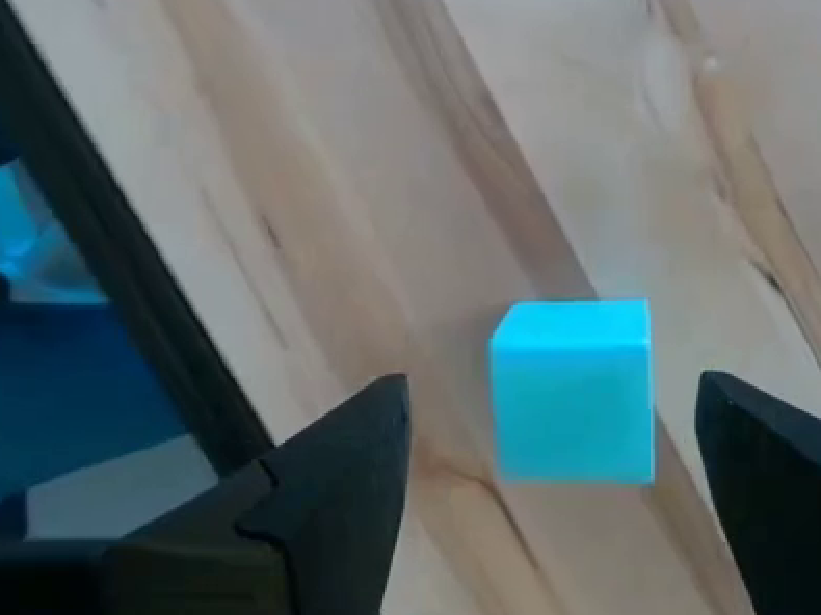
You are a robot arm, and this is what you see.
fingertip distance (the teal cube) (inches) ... 0.7
